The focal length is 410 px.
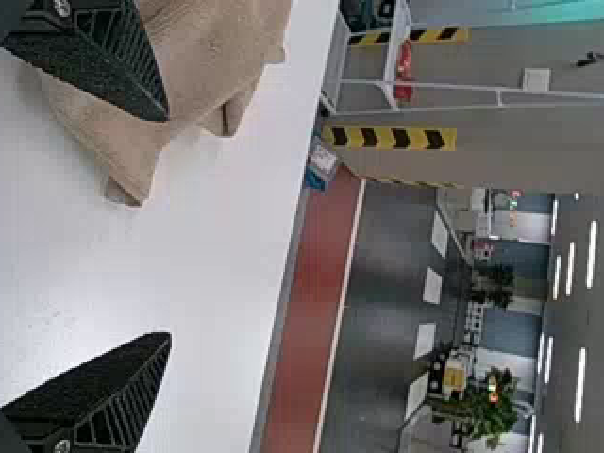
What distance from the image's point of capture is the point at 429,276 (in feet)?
22.453

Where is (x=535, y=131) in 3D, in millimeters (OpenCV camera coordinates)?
(1176, -482, 1970)

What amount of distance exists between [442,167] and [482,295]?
12041 millimetres

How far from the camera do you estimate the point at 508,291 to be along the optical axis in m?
12.757

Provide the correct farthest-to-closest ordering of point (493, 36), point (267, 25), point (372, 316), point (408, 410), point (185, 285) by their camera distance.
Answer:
point (408, 410), point (372, 316), point (493, 36), point (185, 285), point (267, 25)

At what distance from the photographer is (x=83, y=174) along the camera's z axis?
334mm

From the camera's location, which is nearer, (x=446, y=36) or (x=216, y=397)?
(x=216, y=397)

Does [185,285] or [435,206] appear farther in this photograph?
[435,206]

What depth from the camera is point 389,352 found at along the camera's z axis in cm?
485.3

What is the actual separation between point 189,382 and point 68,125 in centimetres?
30.1

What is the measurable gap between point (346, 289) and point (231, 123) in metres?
2.927

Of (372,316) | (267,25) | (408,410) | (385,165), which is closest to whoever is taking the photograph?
(267,25)

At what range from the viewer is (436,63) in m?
2.288

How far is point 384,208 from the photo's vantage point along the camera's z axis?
3.918 metres

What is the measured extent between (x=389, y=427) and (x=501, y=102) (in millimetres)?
4716

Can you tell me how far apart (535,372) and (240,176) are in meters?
14.215

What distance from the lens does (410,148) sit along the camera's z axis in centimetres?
229.4

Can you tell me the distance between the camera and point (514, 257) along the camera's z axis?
1284.0 centimetres

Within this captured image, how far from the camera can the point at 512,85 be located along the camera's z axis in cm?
207.0

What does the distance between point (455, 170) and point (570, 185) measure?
713 mm

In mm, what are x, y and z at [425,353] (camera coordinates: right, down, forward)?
(2260, 2327, 7321)

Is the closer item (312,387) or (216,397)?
(216,397)

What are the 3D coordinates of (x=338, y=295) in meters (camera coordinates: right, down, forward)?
(0.283, 0.521, 3.094)
